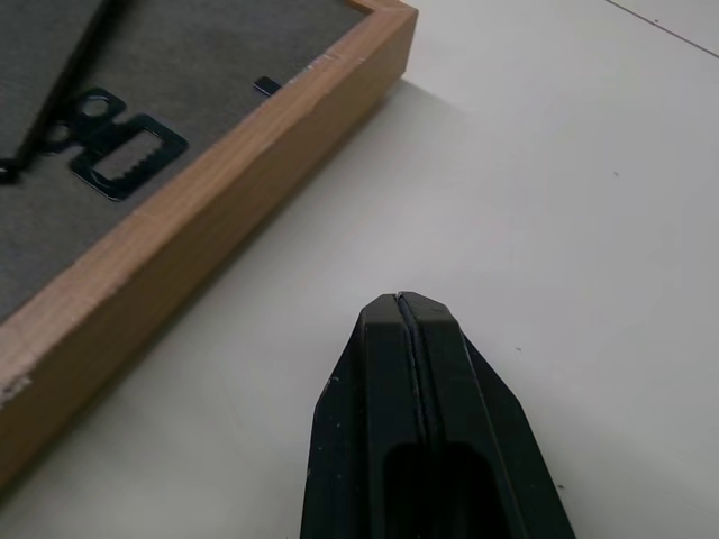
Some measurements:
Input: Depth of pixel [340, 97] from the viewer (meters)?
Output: 0.119 metres
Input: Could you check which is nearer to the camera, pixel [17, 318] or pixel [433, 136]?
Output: Pixel [17, 318]
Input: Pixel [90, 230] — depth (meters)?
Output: 0.094 metres
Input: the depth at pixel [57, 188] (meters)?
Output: 0.100 metres
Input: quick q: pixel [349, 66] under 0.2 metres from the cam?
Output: Yes
